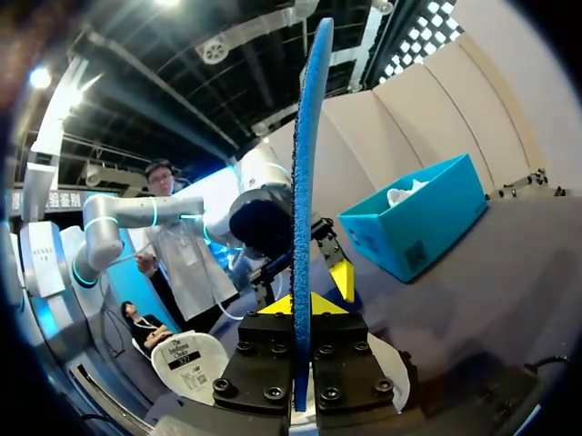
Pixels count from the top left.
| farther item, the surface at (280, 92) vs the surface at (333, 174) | The surface at (280, 92). |
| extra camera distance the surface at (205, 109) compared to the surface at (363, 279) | 3.46 m. |
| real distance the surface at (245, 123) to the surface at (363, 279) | 6.10 m. |
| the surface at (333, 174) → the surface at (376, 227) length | 1.54 m. |
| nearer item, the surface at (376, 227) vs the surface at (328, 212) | The surface at (376, 227). |
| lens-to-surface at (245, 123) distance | 5.19 m. |
